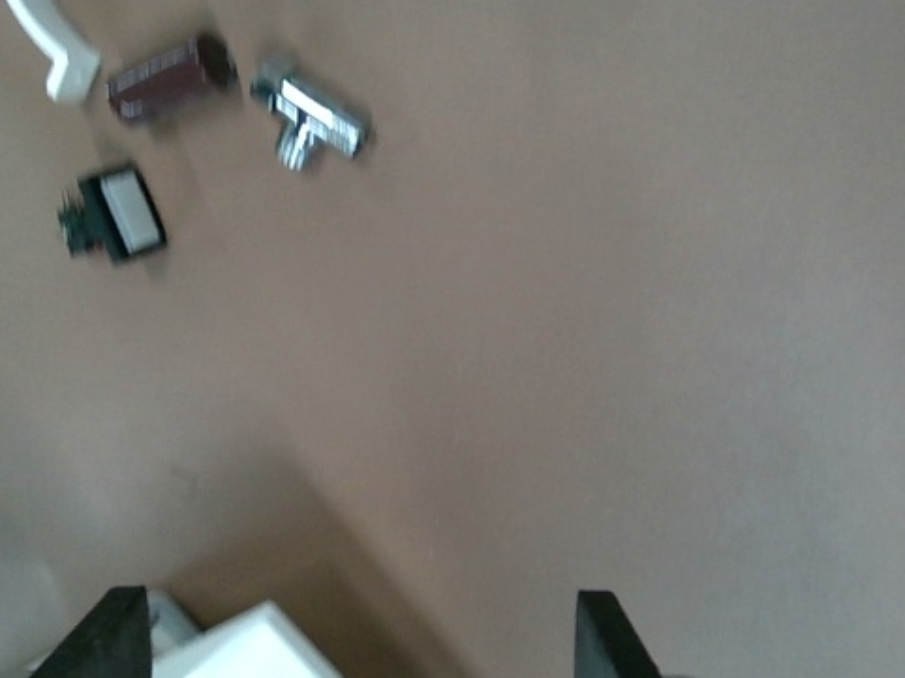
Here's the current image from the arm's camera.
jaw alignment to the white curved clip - Left 16 cm, up 20 cm.
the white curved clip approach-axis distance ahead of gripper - 23 cm.
